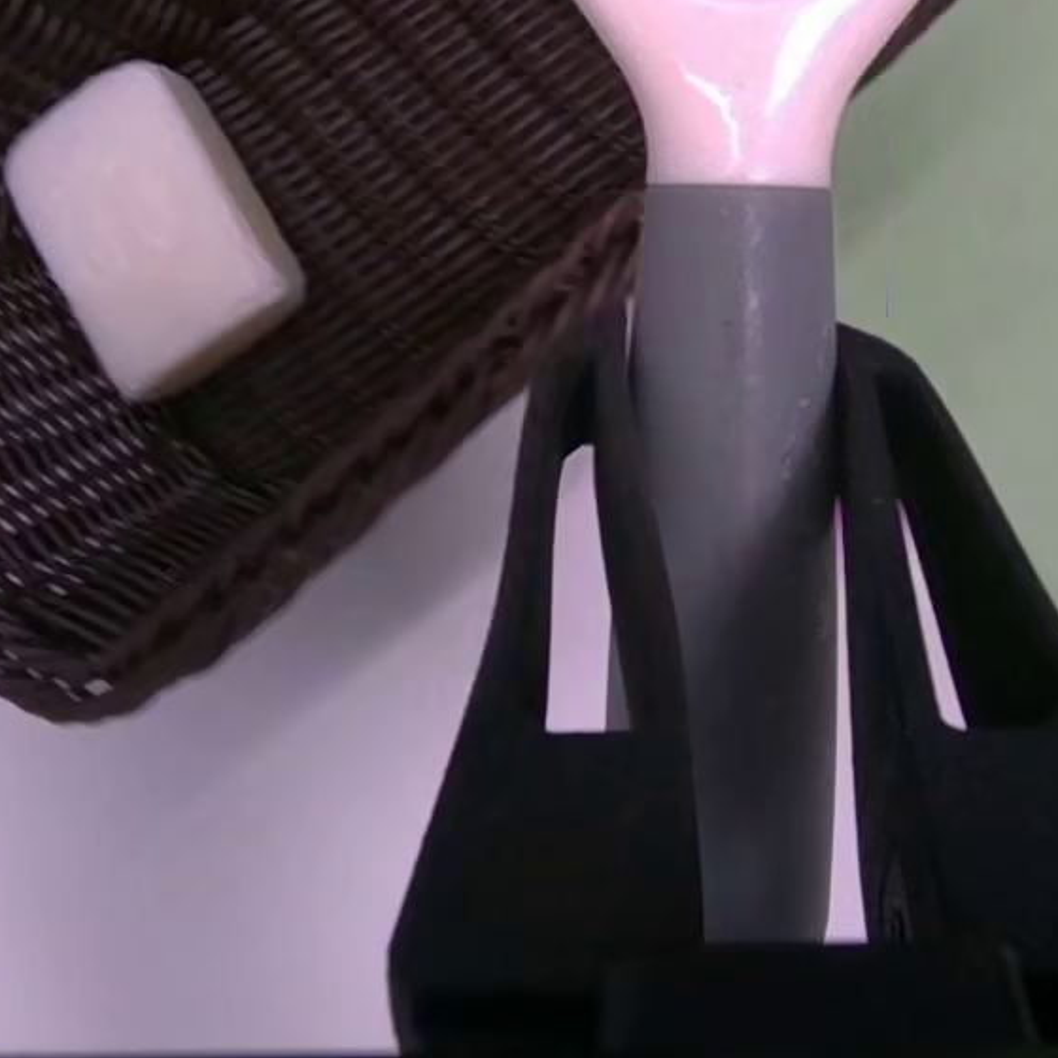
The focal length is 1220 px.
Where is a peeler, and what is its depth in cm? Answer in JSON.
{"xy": [741, 55], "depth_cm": 11.9}
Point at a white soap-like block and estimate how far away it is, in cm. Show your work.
Position in the image: (169, 257)
Edge pixels: (74, 92), (225, 359)
Size in the image = √((225 - 74)² + (359 - 92)²) = 307 px
True size ≈ 9.0 cm
Depth = focal length · true size / size in the image = 1220 · 9.0 / 307 = 35.8 cm
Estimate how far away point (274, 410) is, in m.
0.372
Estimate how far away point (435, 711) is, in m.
0.368
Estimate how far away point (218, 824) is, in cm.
38.6
